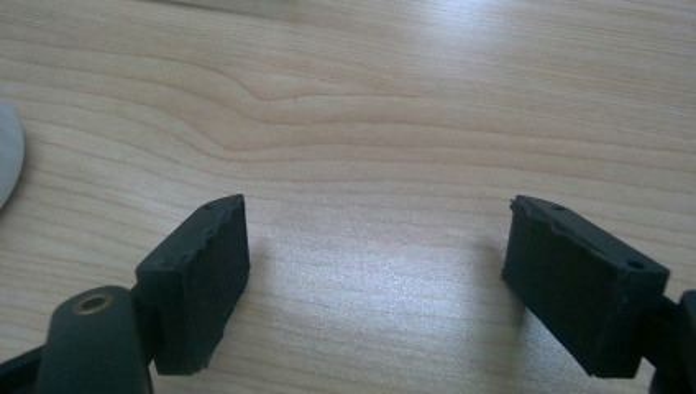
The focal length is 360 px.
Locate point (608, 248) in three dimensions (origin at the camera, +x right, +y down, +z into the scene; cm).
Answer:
(4.8, 1.0, 6.5)

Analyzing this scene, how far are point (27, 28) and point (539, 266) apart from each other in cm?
22.0

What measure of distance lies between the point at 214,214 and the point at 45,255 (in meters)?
0.071

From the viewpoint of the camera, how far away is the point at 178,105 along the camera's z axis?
138 millimetres

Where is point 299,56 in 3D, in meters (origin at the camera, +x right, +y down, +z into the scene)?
(-0.020, -0.059, 0.150)

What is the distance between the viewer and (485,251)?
112 millimetres

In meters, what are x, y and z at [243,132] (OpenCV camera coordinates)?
(-0.038, -0.024, 0.132)

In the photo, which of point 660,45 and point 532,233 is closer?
point 532,233

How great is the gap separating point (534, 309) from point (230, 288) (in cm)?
7.0

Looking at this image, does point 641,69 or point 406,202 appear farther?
point 641,69

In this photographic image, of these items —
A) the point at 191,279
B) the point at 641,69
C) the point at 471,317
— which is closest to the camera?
the point at 191,279

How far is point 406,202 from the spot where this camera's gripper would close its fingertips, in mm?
14

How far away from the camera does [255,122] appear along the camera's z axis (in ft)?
0.441

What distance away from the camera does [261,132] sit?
132mm

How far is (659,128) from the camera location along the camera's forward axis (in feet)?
0.441

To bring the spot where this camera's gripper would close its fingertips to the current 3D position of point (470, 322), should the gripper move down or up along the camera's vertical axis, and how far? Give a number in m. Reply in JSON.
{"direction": "down", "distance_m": 0.030}

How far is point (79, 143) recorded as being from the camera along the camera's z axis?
0.129 m

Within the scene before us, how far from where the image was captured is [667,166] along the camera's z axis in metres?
0.127

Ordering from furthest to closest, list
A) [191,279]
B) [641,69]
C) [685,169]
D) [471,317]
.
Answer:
[641,69], [685,169], [471,317], [191,279]

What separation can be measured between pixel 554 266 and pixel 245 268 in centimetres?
7.7

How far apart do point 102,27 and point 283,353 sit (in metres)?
0.162

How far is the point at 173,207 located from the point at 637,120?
6.83 inches

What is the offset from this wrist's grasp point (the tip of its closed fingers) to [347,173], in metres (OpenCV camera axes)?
(-0.009, -0.015, 0.012)

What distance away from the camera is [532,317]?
0.338ft

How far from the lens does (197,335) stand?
6.7 cm

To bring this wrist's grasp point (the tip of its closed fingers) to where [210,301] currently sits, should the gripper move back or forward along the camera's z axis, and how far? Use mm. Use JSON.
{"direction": "back", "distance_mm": 40}
